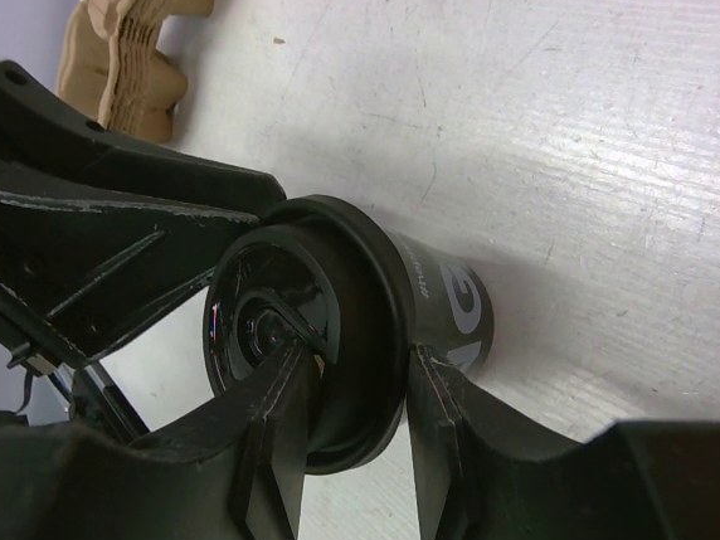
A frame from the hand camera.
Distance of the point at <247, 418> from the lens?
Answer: Estimated at 8.6 centimetres.
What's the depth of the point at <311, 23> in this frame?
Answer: Somewhere near 29.5 centimetres.
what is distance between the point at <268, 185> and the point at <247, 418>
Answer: I get 12.5 centimetres.
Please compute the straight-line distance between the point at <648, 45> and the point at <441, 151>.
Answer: My estimate is 9.1 centimetres.
